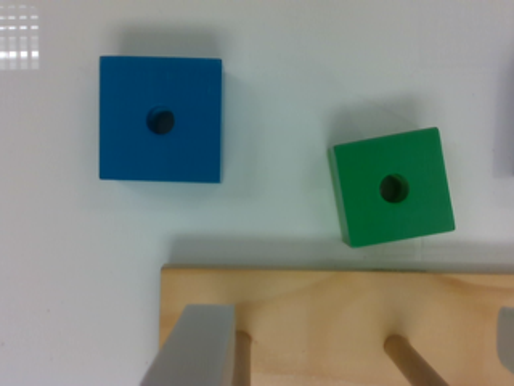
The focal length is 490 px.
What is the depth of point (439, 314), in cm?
29.5
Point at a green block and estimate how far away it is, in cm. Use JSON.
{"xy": [392, 187], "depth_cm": 30.1}
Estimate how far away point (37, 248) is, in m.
0.31
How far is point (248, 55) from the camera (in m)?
0.30
